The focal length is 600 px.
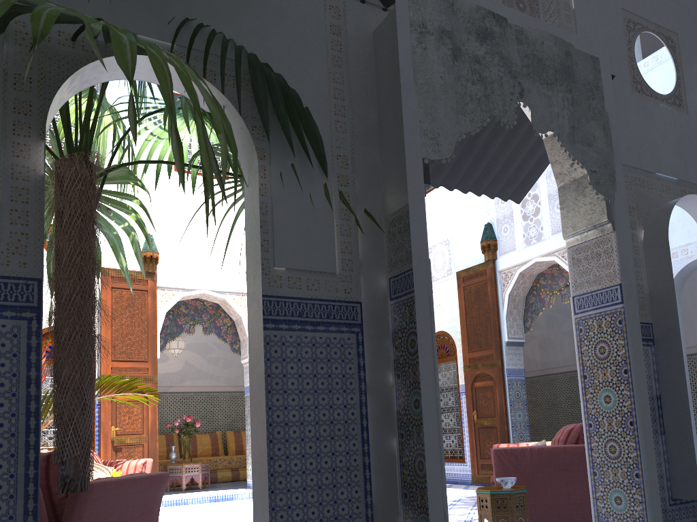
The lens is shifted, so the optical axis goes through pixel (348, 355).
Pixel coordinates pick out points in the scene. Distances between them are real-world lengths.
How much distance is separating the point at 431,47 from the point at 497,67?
347 mm

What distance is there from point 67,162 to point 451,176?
2.17m

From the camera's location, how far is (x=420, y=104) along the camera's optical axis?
226cm

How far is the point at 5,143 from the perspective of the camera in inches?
71.1

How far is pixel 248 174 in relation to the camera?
2.13 m

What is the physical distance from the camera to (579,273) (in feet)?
9.57

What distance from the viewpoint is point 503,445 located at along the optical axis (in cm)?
439

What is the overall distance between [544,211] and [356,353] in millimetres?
4517

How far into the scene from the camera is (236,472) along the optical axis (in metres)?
8.37

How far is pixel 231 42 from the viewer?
7.28 feet

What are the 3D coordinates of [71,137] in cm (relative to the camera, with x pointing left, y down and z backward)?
(104, -82, -223)

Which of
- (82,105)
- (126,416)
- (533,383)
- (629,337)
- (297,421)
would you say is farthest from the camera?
(533,383)

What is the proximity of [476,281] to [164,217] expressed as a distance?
3.61m

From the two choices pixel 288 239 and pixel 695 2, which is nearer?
pixel 288 239

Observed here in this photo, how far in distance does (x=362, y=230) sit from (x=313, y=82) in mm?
623

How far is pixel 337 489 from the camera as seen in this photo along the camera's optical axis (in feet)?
7.16

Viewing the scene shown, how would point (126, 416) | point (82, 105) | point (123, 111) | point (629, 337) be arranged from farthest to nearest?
point (126, 416) > point (82, 105) > point (123, 111) > point (629, 337)

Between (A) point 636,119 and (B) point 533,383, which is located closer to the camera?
(A) point 636,119

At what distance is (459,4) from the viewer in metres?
2.43

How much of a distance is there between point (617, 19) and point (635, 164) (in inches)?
35.0

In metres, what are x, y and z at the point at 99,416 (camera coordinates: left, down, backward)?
(2.55, 0.63, -6.10)

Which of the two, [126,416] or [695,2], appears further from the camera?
[126,416]

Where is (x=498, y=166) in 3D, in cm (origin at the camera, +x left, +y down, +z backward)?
(-90, -113, -357)
